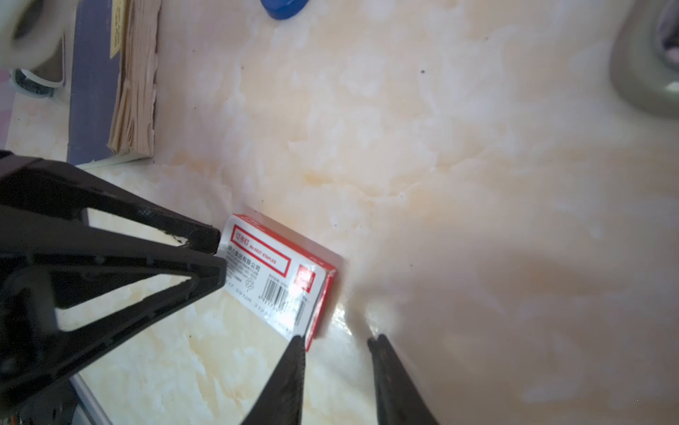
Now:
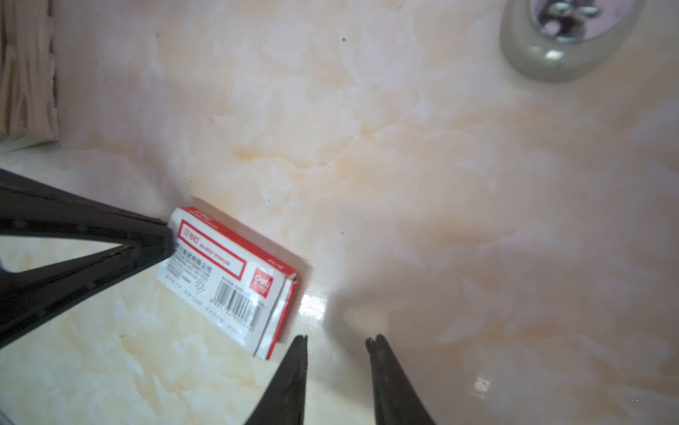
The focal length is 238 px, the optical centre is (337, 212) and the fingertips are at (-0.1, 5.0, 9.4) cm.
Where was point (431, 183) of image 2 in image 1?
[515, 221]
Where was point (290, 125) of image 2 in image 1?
[362, 154]
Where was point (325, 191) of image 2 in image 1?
[395, 220]
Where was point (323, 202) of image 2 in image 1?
[392, 231]
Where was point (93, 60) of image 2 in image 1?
[187, 89]
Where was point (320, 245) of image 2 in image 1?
[386, 274]
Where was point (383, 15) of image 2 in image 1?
[468, 47]
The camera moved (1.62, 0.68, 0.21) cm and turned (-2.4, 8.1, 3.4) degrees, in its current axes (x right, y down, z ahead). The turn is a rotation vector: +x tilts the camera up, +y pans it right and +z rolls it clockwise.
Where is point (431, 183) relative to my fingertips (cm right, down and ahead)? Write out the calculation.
Match in image 1: (515, 221)
Lens distortion: small
Corrected for the turn = (515, 221) rotated by (2.4, -8.1, -3.4) degrees = (467, 202)
Shift in x = 467 - 431 = 36 px
Pixels from centre = 467 - 337 = 130 px
Depth = (focal length * move right - pixels from centre * move ahead) / shift = (238 * 1.62 - 130 * 0.21) / 36 = (385.56 - 27.3) / 36 = 358.26 / 36 = 10.0 cm
Right of the camera = (x - centre x) * depth / focal length = (431 - 337) * 10.0 / 238 = 3.9 cm
Down from the camera = (y - centre y) * depth / focal length = (183 - 212) * 10.0 / 238 = -1.2 cm
Offset = (right, down, depth) - fingertips = (3.9, -1.2, 10.0) - (-0.1, 5.0, 9.4) = (4.0, -6.2, 0.6) cm
Would closing now pinch that exact spot? no
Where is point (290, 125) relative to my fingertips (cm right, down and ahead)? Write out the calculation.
Match in image 1: (362, 154)
Lens distortion: small
Corrected for the turn = (362, 154) rotated by (2.4, -8.1, -3.4) degrees = (325, 143)
Shift in x = 325 - 290 = 35 px
Pixels from centre = 325 - 337 = -12 px
Depth = (focal length * move right - pixels from centre * move ahead) / shift = (238 * 1.62 - (-12) * 0.21) / 35 = (385.56 - (-2.52)) / 35 = 388.08 / 35 = 11.1 cm
Right of the camera ~ -2.2 cm
Down from the camera ~ -3.8 cm
Offset = (right, down, depth) - fingertips = (-2.2, -3.8, 11.1) - (-0.1, 5.0, 9.4) = (-2.1, -8.8, 1.7) cm
Would closing now pinch that exact spot? no
